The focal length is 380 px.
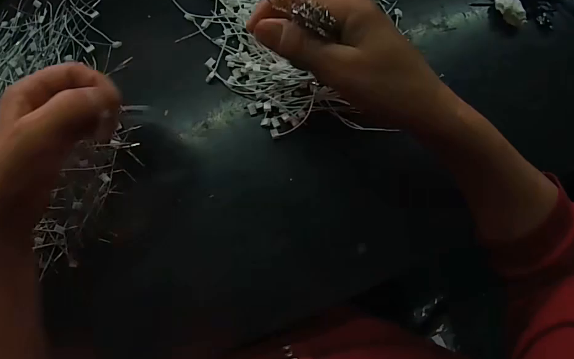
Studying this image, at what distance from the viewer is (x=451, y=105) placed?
21.4 cm

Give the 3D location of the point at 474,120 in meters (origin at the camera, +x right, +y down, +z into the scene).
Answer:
(0.123, -0.040, 0.221)

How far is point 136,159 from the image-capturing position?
310mm

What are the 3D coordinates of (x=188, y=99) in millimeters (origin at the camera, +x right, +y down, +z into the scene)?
(-83, -70, 316)

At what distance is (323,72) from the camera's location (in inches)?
8.35

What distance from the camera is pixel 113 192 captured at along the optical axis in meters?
0.302

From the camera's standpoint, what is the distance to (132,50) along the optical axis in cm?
32.5

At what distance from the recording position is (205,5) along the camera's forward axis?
0.327 m

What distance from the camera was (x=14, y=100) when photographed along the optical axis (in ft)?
0.602

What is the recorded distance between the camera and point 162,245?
32.2 centimetres

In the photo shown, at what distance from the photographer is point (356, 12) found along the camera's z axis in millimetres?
200
